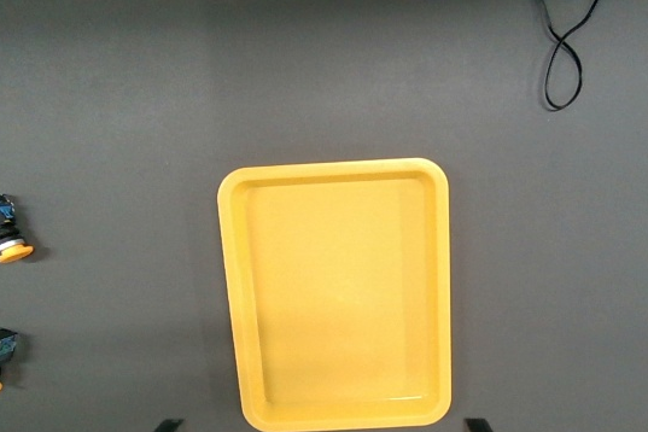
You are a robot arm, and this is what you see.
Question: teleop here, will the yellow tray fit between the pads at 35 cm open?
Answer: yes

